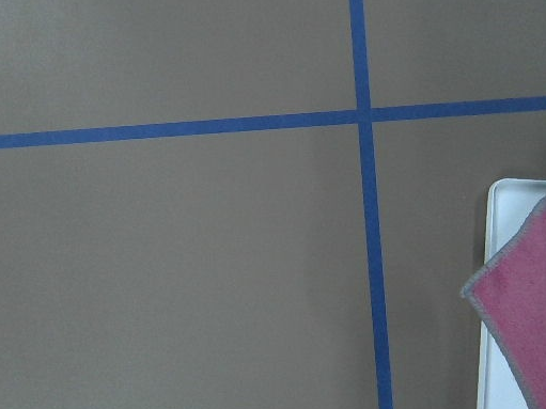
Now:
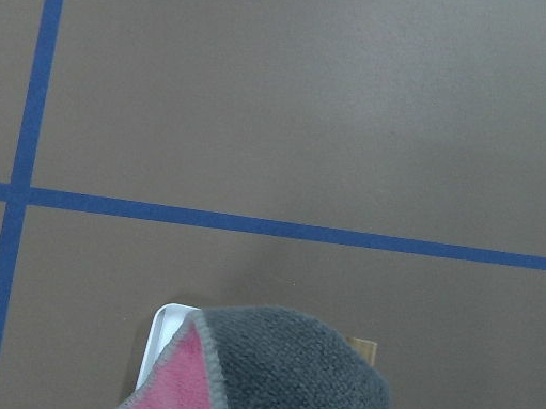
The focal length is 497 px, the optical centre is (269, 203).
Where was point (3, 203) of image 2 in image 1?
[356, 124]
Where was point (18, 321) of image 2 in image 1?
[387, 209]
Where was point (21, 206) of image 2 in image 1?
[369, 124]
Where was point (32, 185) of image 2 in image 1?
[373, 106]
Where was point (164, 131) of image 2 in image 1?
[463, 37]
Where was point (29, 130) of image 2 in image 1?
[360, 64]
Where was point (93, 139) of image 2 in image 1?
[408, 59]
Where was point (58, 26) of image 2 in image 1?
out of view
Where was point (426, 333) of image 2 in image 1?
out of view
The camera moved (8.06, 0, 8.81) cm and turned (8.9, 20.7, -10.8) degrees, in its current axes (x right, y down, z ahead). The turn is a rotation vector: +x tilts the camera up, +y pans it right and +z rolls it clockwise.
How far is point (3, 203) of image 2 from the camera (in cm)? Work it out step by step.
Match in image 1: (356, 124)
Lens distortion: small
Without the rotation = (356, 124) rotated by (-8.9, -20.7, 10.8) degrees = (181, 203)
Parallax in x = 181 − 3 = 178 px
Pixels from centre = 181 − 269 = -88 px
Depth = (focal length × move right − pixels from centre × move ahead) / parallax = (497 × 8.06 − (-88) × 8.81) / 178 = (4005.82 − (-775.28)) / 178 = 4781.1 / 178 = 26.9 cm
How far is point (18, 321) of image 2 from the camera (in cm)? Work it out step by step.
Match in image 1: (387, 209)
Lens distortion: small
Without the rotation = (387, 209) rotated by (-8.9, -20.7, 10.8) degrees = (195, 292)
Parallax in x = 195 − 18 = 177 px
Pixels from centre = 195 − 269 = -74 px
Depth = (focal length × move right − pixels from centre × move ahead) / parallax = (497 × 8.06 − (-74) × 8.81) / 177 = (4005.82 − (-651.94)) / 177 = 4657.76 / 177 = 26.3 cm
